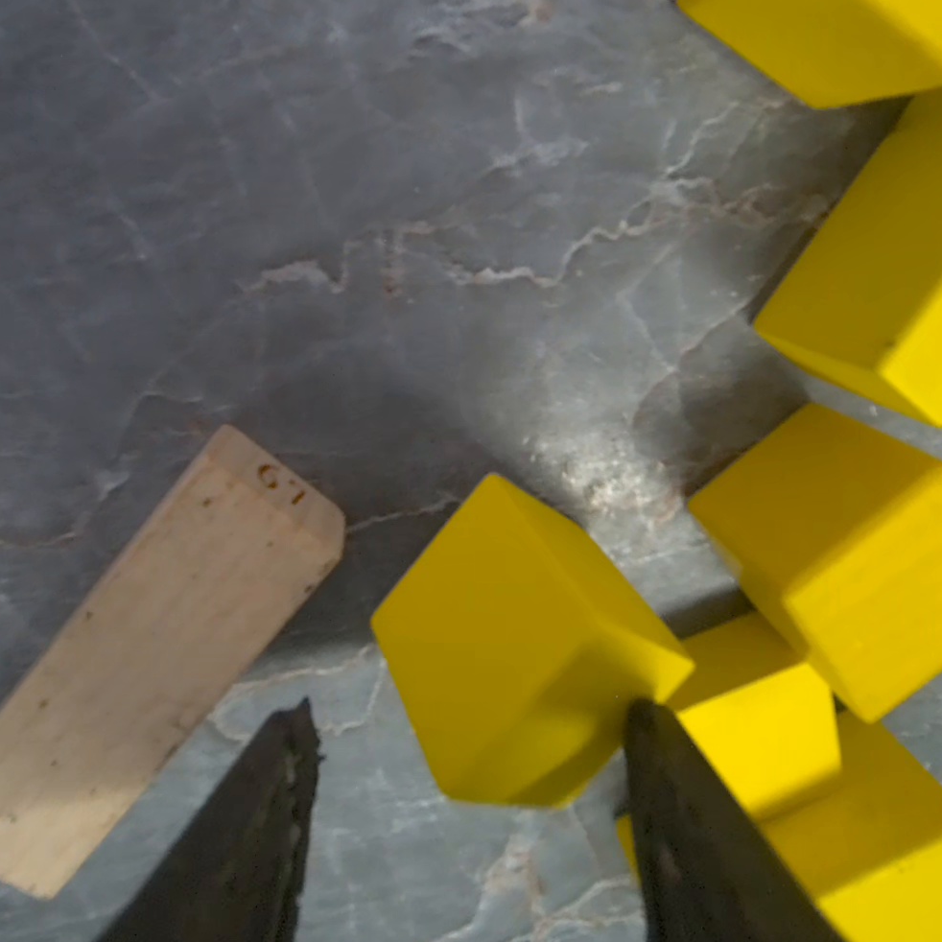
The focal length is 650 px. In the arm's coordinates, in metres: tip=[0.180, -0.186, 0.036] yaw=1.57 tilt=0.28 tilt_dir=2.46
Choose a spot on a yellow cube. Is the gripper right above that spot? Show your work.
Yellow cube: pixel (521, 649)
Where the gripper would land: (452, 747)
Offset right in the image: about 0.008 m
Offset up in the image: about 0.020 m
Image right, in the arm's axes = (cos(yaw), sin(yaw)) = (cos(1.57), sin(1.57)) = (0.001, 1.000)
Image up, in the arm's axes = (-sin(yaw), cos(yaw)) = (-1.000, 0.001)
Move = offset right * image right + offset up * image up = 0.008 * (0.001, 1.000) + 0.020 * (-1.000, 0.001) = (-0.020, 0.008) m
Target = tip + move = (0.180, -0.186) + (-0.020, 0.008) = (0.160, -0.178) m
Distance to move = sqrt((-0.020)^2 + 0.008^2) = 0.022 m
Lined up (within 0.02 m)? 0.022 >= 0.02, so no
